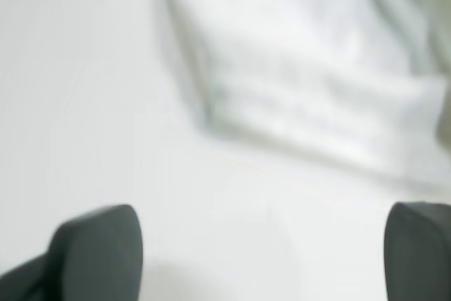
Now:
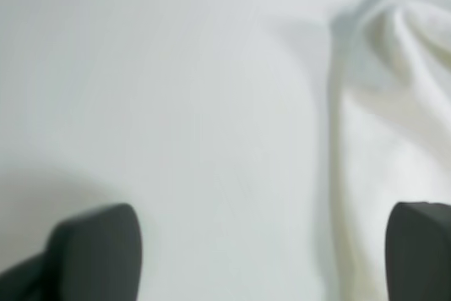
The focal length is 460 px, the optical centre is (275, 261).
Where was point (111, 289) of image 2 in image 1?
on the gripper
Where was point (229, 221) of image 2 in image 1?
[68, 39]
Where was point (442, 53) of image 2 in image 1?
out of view
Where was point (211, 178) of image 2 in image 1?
[44, 8]
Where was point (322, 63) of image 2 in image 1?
out of view
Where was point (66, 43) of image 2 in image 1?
out of view
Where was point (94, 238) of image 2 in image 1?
on the gripper
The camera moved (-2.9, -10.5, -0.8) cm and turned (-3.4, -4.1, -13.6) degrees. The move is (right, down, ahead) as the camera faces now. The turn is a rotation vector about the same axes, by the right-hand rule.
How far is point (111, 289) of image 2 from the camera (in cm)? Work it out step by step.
In image 1: it moves with the camera, so can't triangulate
Estimated depth ≈ 9.8 cm
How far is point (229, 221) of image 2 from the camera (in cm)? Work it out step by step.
In image 1: (68, 39)
Lens distortion: small
Without the rotation = (68, 39) rotated by (3.4, 4.1, 13.6) degrees = (161, -29)
Disparity in y = -29 − 221 = -250 px
Pixels from centre = -29 − 261 = -290 px
Depth = (focal length × move down − pixels from centre × move ahead) ÷ disparity = (460 × (-10.5) − (-290) × (-0.8)) ÷ (-250) = (-4830 − 232) ÷ (-250) = -5062 ÷ (-250) = 20.2 cm
